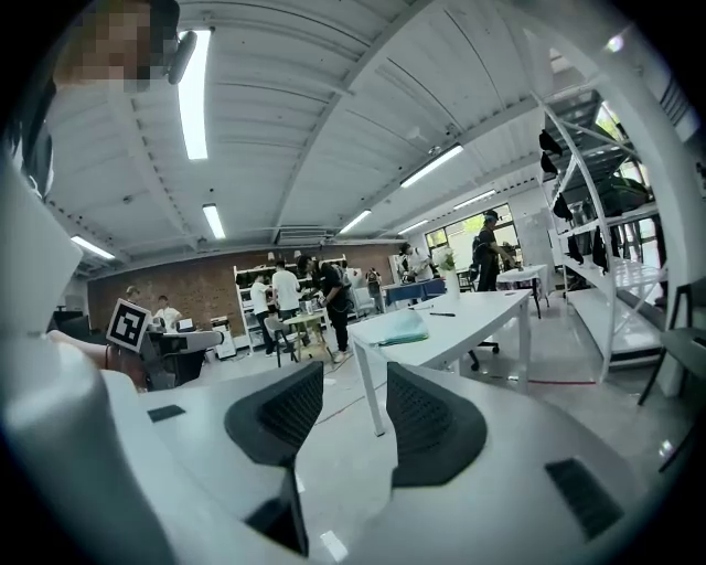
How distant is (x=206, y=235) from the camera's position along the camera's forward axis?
3053 millimetres

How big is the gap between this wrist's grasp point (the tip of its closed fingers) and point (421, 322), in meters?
0.557

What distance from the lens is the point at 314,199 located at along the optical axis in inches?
124.03

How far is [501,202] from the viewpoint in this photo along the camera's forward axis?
3689 mm

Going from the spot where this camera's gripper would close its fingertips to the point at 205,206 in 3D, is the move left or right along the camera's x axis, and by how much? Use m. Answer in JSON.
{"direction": "left", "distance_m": 2.093}

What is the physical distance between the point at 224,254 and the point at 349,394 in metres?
4.372

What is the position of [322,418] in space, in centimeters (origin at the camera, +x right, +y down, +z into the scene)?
(-26.0, 110.1, 111.9)

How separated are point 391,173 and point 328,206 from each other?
1558 millimetres

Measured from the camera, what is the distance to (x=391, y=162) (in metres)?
2.460

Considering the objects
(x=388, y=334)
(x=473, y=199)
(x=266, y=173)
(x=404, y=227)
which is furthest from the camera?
(x=404, y=227)

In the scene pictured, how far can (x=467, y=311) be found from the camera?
0.620 meters

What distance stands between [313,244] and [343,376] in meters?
3.843

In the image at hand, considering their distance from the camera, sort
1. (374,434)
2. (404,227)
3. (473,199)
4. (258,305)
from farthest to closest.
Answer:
(404,227)
(473,199)
(258,305)
(374,434)

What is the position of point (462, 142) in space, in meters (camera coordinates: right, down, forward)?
(1.662, -2.155, 1.855)

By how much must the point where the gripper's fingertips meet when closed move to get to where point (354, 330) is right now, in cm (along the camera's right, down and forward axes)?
(0.6, 17.8, 67.9)

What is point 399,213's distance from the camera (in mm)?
4743

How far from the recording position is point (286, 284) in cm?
284.4

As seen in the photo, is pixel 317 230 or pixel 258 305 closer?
pixel 258 305

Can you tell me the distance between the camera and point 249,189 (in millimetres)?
2258

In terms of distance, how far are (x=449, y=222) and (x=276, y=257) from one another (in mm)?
5227

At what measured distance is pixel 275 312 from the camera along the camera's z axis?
3.759 m

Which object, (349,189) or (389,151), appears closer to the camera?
(389,151)

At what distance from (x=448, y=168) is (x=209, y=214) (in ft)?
14.331

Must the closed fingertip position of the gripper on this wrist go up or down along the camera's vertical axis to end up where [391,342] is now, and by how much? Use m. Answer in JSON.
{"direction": "down", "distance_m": 0.137}

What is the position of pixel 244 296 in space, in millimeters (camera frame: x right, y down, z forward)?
(-2636, 328, 3560)

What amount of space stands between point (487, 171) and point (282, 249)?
5530mm

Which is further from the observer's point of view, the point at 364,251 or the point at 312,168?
the point at 364,251
